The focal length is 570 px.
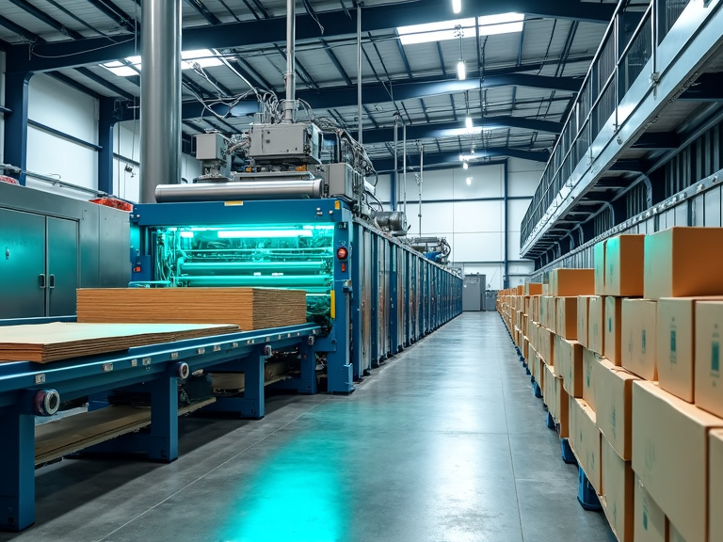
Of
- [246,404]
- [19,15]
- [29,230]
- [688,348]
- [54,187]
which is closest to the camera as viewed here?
[688,348]

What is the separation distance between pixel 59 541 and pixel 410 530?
1.72m

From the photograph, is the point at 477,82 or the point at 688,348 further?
the point at 477,82

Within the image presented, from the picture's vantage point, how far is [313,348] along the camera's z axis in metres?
6.96

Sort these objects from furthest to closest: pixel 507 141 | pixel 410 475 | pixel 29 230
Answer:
pixel 507 141
pixel 29 230
pixel 410 475

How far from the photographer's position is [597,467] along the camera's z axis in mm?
2863

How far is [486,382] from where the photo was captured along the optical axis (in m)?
7.81

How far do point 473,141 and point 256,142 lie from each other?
2307cm

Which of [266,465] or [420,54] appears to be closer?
[266,465]

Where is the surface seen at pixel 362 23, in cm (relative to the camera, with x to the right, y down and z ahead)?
(5, -557, 1284)

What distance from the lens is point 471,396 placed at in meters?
6.73

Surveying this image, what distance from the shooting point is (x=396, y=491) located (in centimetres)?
350

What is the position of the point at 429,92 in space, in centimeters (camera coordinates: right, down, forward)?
(214, -556, 1762)

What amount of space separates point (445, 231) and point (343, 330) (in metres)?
27.2

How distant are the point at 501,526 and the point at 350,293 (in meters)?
4.27

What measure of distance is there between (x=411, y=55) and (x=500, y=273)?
62.8ft

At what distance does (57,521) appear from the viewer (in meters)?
3.13

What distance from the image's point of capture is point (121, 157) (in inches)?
736

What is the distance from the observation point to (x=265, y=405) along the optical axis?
640 centimetres

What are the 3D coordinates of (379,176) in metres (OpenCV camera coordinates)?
(1.12, -5.58, 33.56)

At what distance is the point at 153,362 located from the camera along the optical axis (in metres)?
3.73

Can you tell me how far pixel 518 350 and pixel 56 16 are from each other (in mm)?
12733

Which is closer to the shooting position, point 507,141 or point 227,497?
point 227,497
